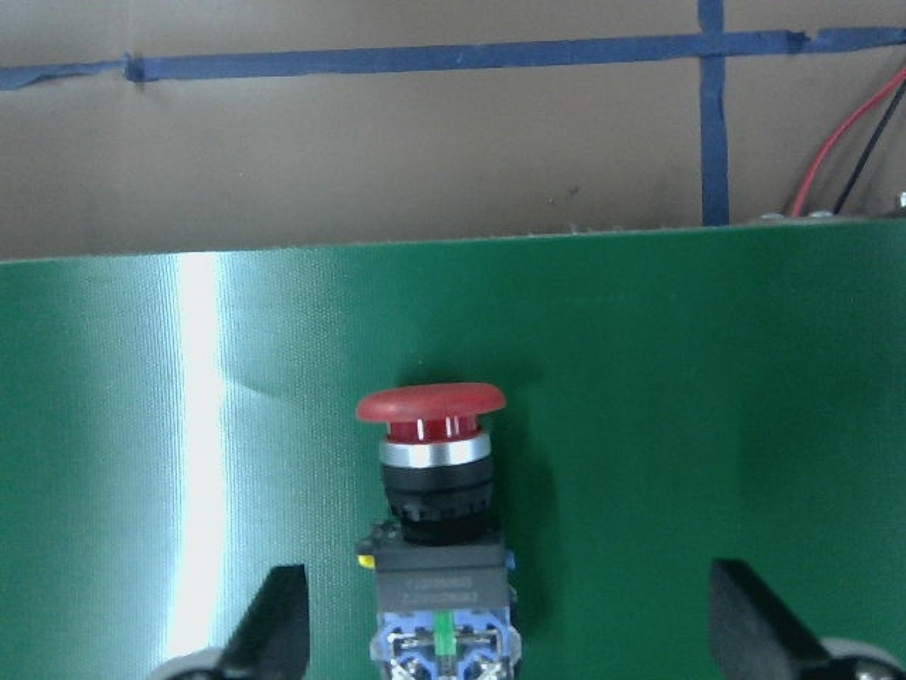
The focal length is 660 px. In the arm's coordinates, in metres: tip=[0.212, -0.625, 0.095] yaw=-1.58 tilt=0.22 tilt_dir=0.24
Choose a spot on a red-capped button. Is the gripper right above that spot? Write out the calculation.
Red-capped button: at (428, 489)
Spot straight below the gripper: (503, 566)
Offset right in the picture ~ -0.020 m
Offset up in the picture ~ 0.020 m
Picture right, in the arm's axes = (cos(yaw), sin(yaw)) = (cos(-1.58), sin(-1.58)) = (-0.009, -1.000)
Picture up, in the arm's axes = (-sin(yaw), cos(yaw)) = (1.000, -0.009)
Move = offset right * picture right + offset up * picture up = -0.020 * (-0.009, -1.000) + 0.020 * (1.000, -0.009) = (0.020, 0.020) m
Goal = tip + move = (0.212, -0.625) + (0.020, 0.020) = (0.232, -0.605) m
Length of the move = sqrt(0.020**2 + 0.020**2) = 0.028 m
Lined up (within 0.02 m)? 0.028 >= 0.02, so no
